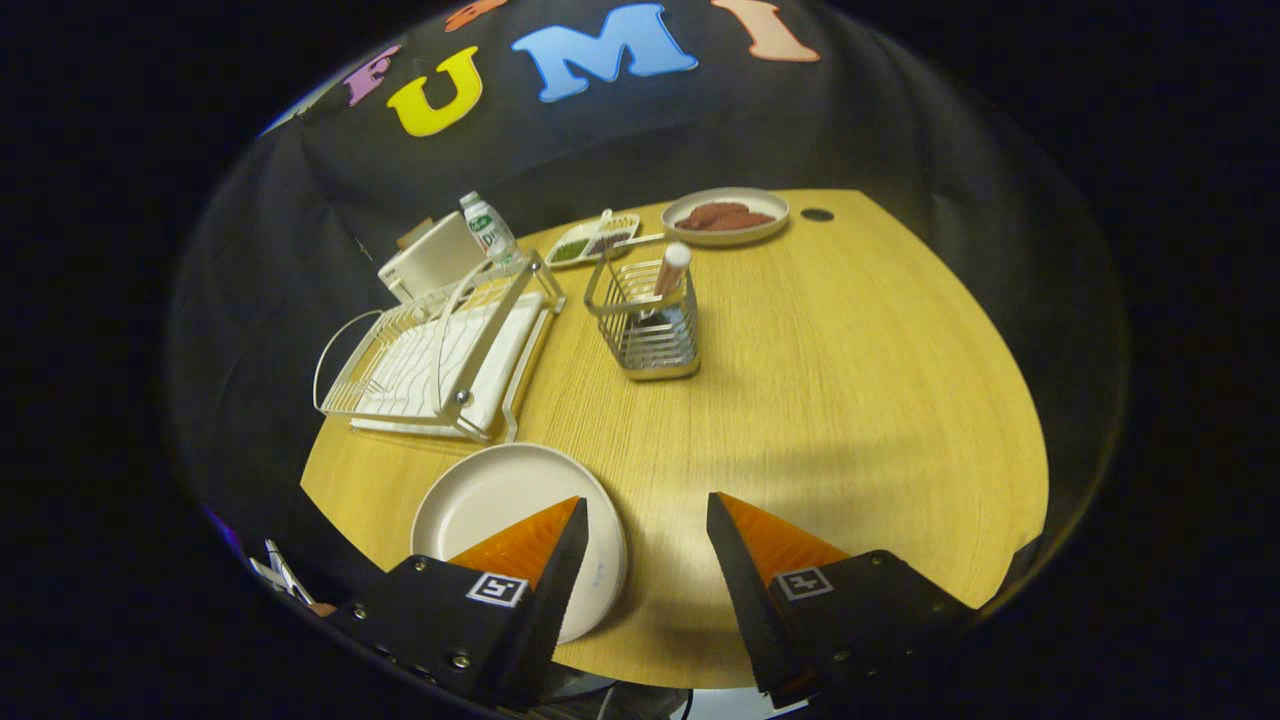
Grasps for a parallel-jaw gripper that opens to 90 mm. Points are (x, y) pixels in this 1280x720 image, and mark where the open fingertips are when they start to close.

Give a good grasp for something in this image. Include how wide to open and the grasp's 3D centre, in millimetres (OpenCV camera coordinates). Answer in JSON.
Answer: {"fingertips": [[584, 322], [700, 300]], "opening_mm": 89, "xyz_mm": [-7, -52, 234]}

